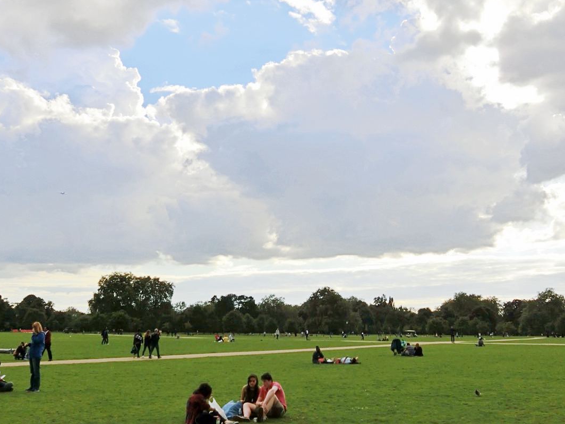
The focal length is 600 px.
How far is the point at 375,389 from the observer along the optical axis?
1767 centimetres

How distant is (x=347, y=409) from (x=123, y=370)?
14648 mm

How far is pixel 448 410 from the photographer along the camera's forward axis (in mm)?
13176

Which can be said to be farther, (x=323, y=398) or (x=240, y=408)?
(x=323, y=398)

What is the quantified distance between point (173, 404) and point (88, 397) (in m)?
2.89

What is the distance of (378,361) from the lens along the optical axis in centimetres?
3152

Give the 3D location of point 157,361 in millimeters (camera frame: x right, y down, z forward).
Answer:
(-6797, 8130, 32682)

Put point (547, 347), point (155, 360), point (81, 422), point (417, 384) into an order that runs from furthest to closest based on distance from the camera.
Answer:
point (547, 347) > point (155, 360) > point (417, 384) > point (81, 422)

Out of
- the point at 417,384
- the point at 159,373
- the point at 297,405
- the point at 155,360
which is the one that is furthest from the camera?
the point at 155,360

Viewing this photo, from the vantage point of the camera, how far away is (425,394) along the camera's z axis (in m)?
16.3

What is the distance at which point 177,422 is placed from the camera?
12.0 metres

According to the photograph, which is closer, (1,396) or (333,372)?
(1,396)

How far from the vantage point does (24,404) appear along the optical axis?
14694 mm

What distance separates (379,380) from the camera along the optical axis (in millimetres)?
20732

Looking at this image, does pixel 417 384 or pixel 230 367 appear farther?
pixel 230 367

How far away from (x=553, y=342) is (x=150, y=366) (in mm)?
56095

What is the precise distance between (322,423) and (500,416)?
3836 millimetres

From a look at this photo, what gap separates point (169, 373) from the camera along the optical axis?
24146mm

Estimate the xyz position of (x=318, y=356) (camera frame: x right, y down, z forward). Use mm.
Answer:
(1815, 7316, 29999)

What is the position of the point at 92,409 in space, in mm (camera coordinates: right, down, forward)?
(-4370, 4543, 13823)

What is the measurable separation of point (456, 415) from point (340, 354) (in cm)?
2762

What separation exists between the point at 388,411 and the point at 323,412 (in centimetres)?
147

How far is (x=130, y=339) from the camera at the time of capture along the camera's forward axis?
72.2 metres
